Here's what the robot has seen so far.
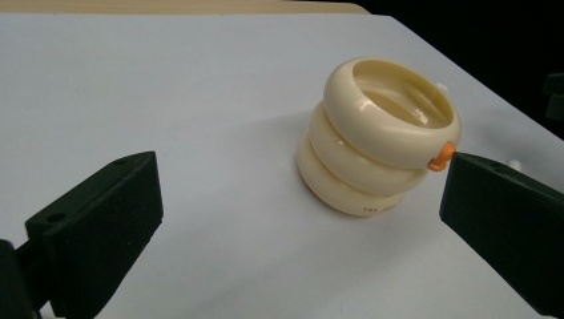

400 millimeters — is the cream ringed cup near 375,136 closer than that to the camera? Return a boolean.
True

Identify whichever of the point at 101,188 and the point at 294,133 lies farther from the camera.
Checking the point at 101,188 against the point at 294,133, the farther from the camera turns out to be the point at 294,133.

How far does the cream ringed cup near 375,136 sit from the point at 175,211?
The distance separating the point at 175,211 and the cream ringed cup near 375,136 is roughly 147 millimeters.

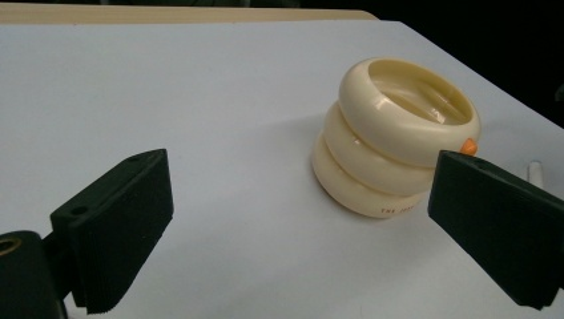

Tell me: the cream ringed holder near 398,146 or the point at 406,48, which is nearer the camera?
Comparing how far the cream ringed holder near 398,146 and the point at 406,48 are from the camera, the nearer is the cream ringed holder near 398,146.

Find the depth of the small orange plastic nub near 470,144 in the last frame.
The distance between the lens and the small orange plastic nub near 470,144 in the last frame is 179 millimeters.

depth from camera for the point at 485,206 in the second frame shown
The point at 485,206 in the second frame shown appears at a camera distance of 76 millimeters.

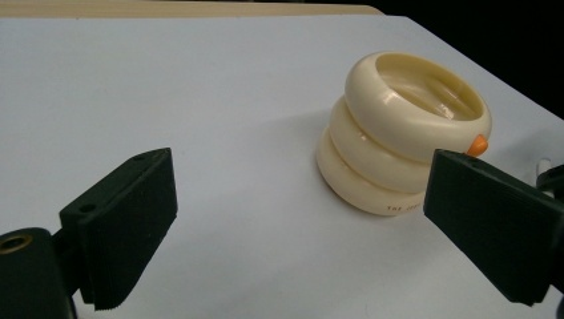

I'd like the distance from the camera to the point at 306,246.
The z-distance from the camera to the point at 306,246 is 204 millimeters.

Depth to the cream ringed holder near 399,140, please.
Judging by eye, the cream ringed holder near 399,140 is 176 millimeters from the camera.

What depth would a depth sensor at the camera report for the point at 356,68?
The z-distance from the camera to the point at 356,68 is 202 millimeters.

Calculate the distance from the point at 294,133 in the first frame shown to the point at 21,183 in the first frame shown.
The distance of the point at 294,133 in the first frame shown from the point at 21,183 in the first frame shown is about 217 millimeters.

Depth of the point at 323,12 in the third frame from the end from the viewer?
Looking through the camera, the point at 323,12 in the third frame from the end is about 564 millimeters away.

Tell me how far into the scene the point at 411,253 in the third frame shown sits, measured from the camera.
Along the camera's viewing axis, the point at 411,253 in the third frame shown is 221 millimeters out.

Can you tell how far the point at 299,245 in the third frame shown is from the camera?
The point at 299,245 in the third frame shown is at a depth of 204 millimeters.

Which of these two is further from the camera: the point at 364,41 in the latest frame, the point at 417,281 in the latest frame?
Of the point at 364,41 in the latest frame and the point at 417,281 in the latest frame, the one farther from the camera is the point at 364,41 in the latest frame.

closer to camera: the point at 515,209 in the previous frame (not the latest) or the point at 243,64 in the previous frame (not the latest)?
Comparing the point at 515,209 in the previous frame (not the latest) with the point at 243,64 in the previous frame (not the latest), the nearer to the camera is the point at 515,209 in the previous frame (not the latest).

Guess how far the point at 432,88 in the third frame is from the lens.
The depth of the point at 432,88 in the third frame is 234 millimeters.

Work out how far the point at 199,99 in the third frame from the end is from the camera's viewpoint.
Looking through the camera, the point at 199,99 in the third frame from the end is about 289 millimeters away.

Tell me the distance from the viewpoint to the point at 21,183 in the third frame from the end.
The point at 21,183 in the third frame from the end appears at a camera distance of 189 millimeters.

